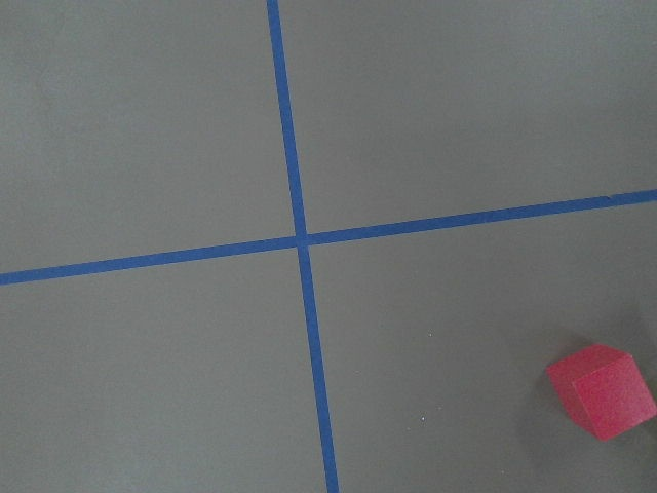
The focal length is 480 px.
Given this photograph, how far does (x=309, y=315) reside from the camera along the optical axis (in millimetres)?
415

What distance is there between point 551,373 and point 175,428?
325 millimetres

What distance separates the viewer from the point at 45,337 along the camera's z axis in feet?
1.38

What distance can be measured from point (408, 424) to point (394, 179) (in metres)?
0.21

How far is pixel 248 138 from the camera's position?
16.58 inches

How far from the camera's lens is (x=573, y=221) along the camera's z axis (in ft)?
1.35

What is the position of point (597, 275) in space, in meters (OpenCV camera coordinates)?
(0.232, 0.023, 0.409)

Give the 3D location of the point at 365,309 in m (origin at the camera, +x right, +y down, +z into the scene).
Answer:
(0.033, 0.053, 0.414)

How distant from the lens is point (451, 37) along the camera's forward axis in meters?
0.42

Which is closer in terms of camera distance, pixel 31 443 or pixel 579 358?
pixel 579 358

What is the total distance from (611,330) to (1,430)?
1.771 feet

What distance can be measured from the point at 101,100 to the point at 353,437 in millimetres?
372

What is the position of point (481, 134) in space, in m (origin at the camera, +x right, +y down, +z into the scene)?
(0.134, -0.100, 0.416)

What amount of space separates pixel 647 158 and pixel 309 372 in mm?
346

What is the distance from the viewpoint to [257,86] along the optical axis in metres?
0.42

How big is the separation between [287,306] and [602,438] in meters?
0.26

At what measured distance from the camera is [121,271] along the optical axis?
0.42m

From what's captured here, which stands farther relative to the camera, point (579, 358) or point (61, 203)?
point (61, 203)

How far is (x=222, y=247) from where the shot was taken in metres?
0.42

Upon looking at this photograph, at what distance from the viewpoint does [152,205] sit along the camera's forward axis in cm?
42.2

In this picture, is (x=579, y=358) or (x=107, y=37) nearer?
(x=579, y=358)
